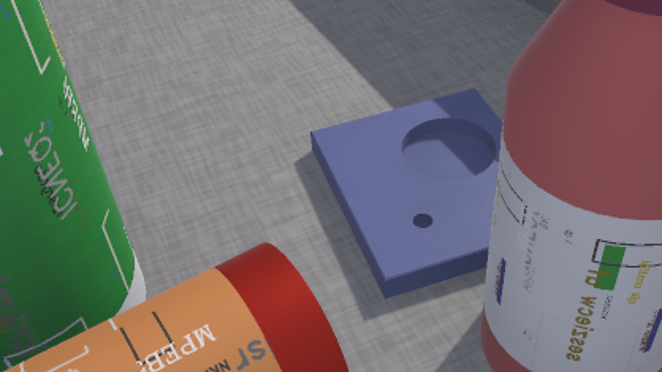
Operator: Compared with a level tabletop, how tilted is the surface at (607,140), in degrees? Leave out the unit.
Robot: 64
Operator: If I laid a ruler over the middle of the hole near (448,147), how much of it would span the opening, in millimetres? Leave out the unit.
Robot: 33
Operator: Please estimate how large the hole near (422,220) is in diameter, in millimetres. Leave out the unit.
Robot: 6
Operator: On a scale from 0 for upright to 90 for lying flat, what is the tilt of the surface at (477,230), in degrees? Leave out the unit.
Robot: 90
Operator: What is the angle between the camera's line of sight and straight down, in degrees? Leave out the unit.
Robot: 46
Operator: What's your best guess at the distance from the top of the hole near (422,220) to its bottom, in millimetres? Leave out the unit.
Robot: 4
